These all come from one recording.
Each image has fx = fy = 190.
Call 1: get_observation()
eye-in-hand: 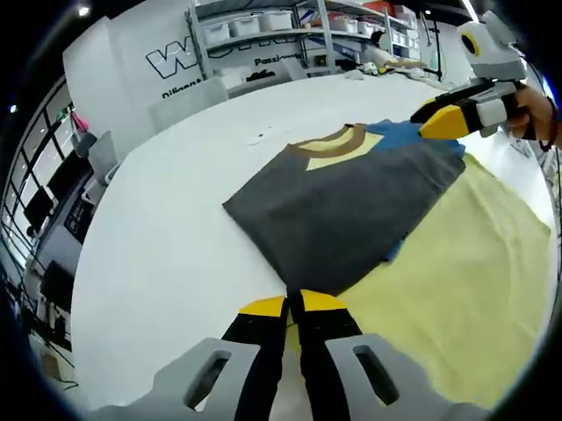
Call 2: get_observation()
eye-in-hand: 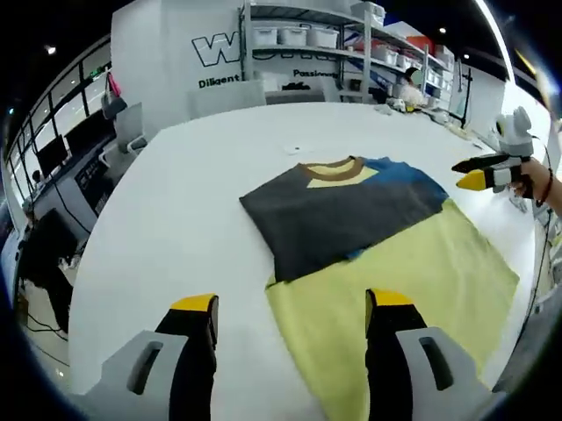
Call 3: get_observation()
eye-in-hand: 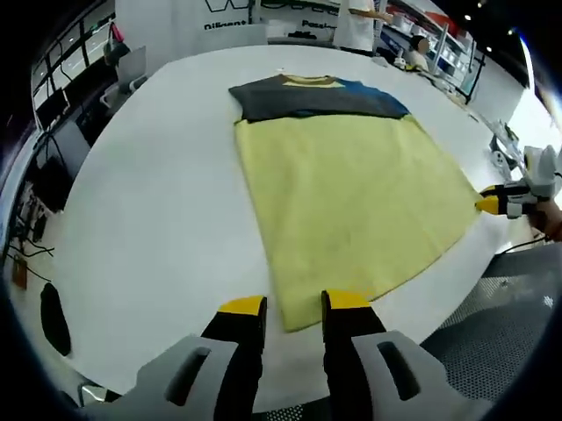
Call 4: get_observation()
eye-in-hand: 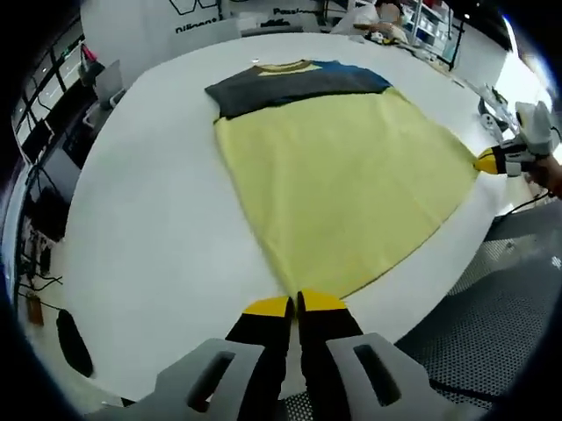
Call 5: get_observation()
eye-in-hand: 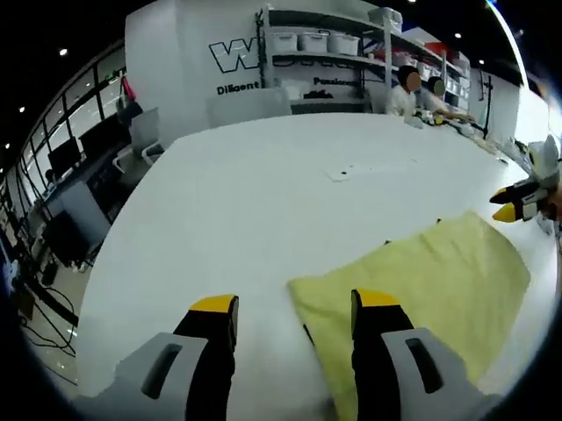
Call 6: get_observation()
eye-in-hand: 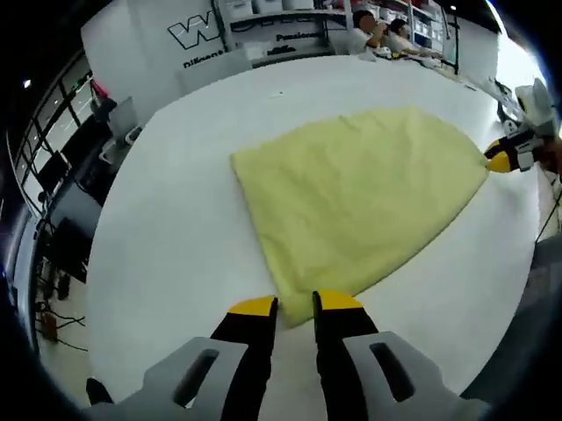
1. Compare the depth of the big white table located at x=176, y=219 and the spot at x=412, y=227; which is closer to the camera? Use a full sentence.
Between the big white table located at x=176, y=219 and the spot at x=412, y=227, the one more in the foreground is the spot at x=412, y=227.
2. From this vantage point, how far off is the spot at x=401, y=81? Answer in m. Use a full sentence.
The spot at x=401, y=81 appears at a camera distance of 0.410 m.
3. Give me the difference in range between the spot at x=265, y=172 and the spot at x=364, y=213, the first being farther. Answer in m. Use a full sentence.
Behind the spot at x=364, y=213, at a greater camera distance, sits the spot at x=265, y=172, by 0.053 m.
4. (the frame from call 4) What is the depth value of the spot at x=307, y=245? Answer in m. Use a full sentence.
The spot at x=307, y=245 has a depth from the camera of 0.140 m.
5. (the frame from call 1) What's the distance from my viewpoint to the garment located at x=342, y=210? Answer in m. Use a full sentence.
From where the picture was taken, the garment located at x=342, y=210 is about 0.151 m away.
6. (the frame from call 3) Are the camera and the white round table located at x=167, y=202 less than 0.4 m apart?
yes
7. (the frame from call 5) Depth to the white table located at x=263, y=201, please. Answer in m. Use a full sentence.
The distance between the lens and the white table located at x=263, y=201 is 0.281 m.
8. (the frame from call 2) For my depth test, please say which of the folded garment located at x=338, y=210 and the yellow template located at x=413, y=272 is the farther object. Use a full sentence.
Out of the folded garment located at x=338, y=210 and the yellow template located at x=413, y=272, the one further from the camera is the folded garment.
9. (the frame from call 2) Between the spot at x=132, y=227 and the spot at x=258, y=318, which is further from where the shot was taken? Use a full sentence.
Of the spot at x=258, y=318 and the spot at x=132, y=227, the more remote from the camera is the spot at x=132, y=227.
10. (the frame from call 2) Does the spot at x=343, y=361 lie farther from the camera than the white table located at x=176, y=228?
no
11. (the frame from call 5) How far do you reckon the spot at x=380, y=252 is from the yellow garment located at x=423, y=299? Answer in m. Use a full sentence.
From the spot at x=380, y=252 to the yellow garment located at x=423, y=299 it is 0.076 m.
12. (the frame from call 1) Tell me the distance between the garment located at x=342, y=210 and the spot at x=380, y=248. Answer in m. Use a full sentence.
A string stretched from the garment located at x=342, y=210 to the spot at x=380, y=248 would measure 0.045 m.
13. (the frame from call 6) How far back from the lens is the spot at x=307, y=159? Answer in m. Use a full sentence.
The camera is separated from the spot at x=307, y=159 by 0.206 m.
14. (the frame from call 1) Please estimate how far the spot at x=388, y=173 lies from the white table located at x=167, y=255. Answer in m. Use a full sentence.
The spot at x=388, y=173 and the white table located at x=167, y=255 are 0.251 m apart.
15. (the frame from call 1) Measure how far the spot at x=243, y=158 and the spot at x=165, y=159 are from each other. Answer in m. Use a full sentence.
The estimated distance from the spot at x=165, y=159 to the spot at x=243, y=158 is 0.249 m.
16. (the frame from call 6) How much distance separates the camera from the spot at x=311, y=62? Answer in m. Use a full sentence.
The distance from the camera to the spot at x=311, y=62 is 0.665 m.
